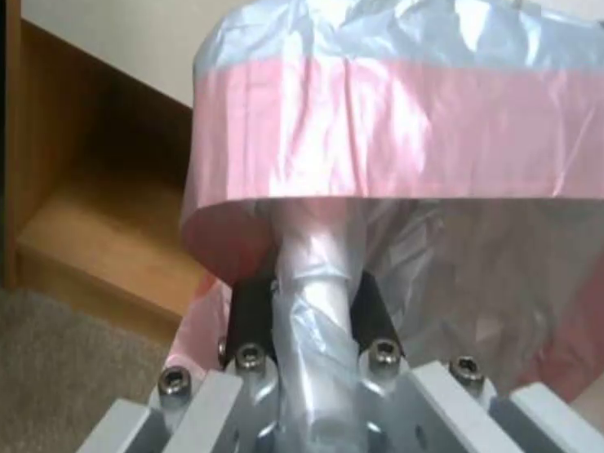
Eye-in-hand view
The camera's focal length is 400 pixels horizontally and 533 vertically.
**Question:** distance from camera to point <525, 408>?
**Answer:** The depth is 8.6 centimetres.

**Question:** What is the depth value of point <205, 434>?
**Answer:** The camera is 7.7 centimetres from point <205, 434>.

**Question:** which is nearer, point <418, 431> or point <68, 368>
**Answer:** Point <418, 431>, it seems.

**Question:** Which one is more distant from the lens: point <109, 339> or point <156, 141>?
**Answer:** Point <156, 141> is deeper.

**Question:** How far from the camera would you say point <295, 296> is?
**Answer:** The depth is 10.9 centimetres.

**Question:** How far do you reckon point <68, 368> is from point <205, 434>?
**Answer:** Roughly 49.0 centimetres.

